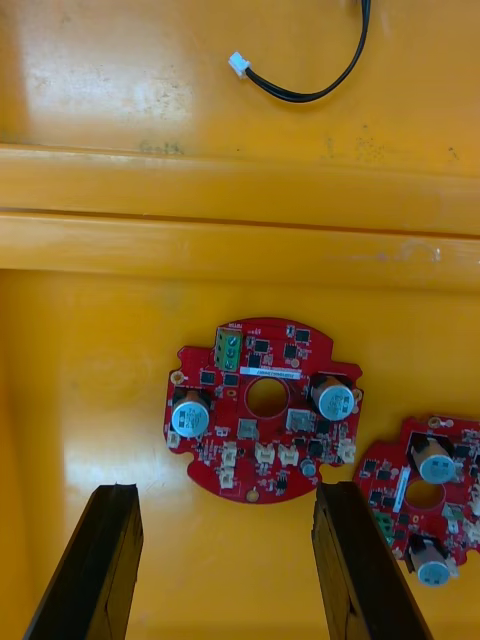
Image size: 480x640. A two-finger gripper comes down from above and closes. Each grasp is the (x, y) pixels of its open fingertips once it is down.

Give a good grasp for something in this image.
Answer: [[299, 499], [344, 346]]

